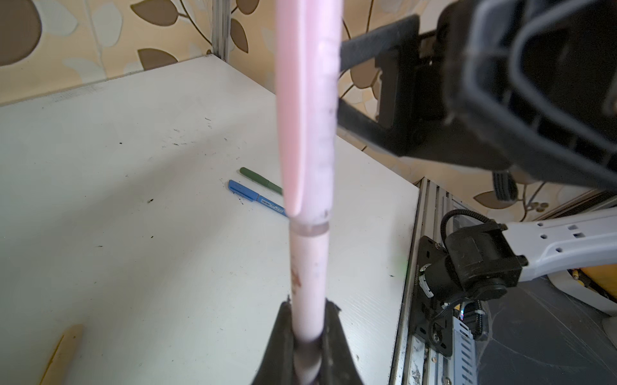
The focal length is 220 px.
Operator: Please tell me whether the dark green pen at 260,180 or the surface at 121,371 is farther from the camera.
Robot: The dark green pen at 260,180.
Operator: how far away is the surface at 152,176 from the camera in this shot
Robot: 35.2 cm.
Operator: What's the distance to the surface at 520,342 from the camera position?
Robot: 38.9 cm.
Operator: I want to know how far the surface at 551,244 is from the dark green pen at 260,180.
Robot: 42.7 cm.
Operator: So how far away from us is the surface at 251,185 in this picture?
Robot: 40.6 cm.
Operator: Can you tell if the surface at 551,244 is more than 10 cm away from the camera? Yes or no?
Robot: Yes.
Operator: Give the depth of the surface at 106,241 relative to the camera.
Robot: 27.9 cm.
